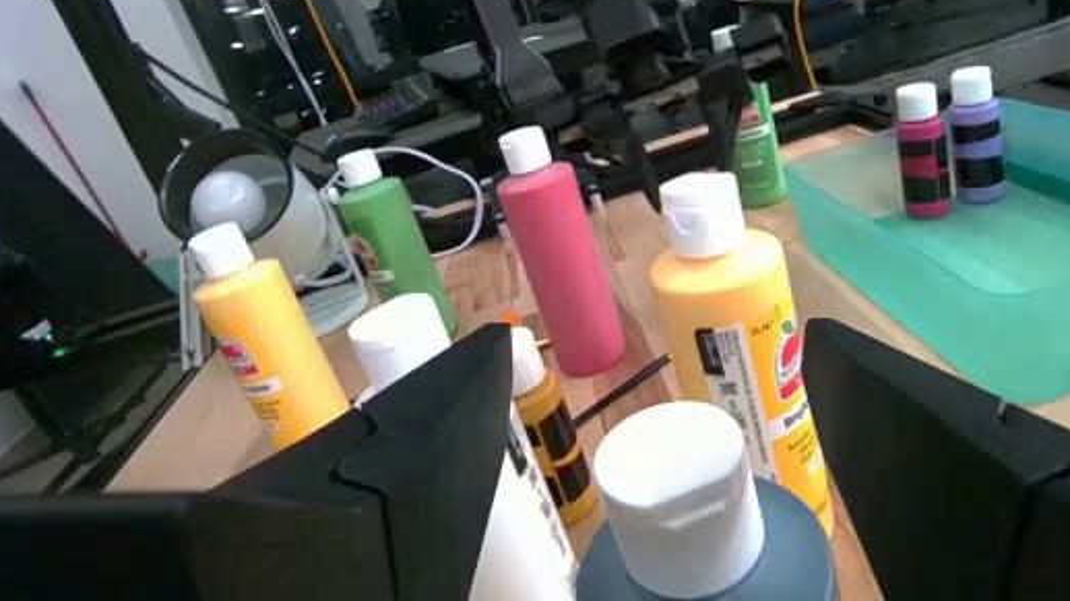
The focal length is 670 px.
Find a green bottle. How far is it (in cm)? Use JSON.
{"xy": [379, 219], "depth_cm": 50.2}
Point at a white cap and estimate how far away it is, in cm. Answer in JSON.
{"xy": [672, 473], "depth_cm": 12.0}
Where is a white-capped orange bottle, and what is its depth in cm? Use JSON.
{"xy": [719, 277], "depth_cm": 22.6}
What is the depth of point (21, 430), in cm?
291.9
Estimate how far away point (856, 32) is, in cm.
344.9
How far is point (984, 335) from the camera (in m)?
0.311
